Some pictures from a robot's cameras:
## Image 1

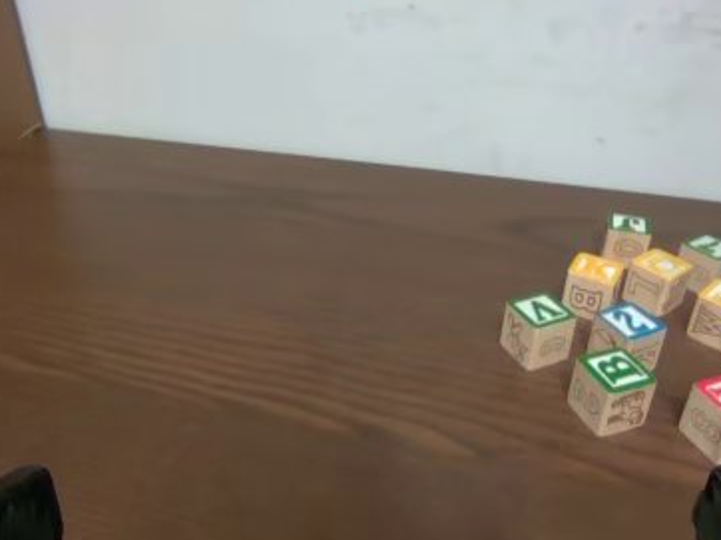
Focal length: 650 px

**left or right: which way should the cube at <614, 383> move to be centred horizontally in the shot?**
Left.

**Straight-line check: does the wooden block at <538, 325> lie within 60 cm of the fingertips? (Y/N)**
Y.

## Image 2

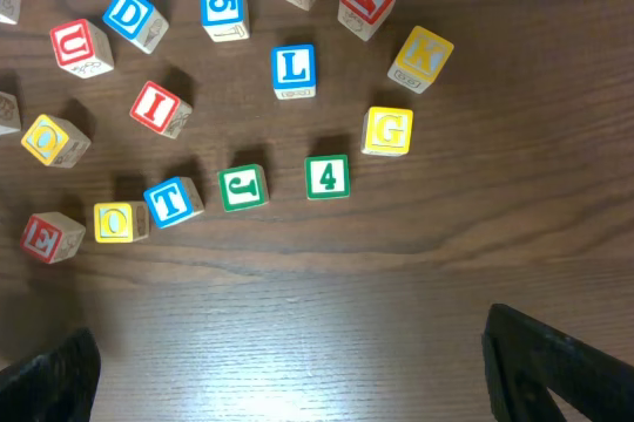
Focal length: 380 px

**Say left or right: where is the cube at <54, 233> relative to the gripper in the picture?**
Left.

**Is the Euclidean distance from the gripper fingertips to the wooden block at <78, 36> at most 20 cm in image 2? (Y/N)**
N.

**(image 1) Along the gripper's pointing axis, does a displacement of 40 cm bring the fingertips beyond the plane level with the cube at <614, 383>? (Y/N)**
Y.

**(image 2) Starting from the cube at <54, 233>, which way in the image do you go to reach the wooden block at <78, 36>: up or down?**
Up.

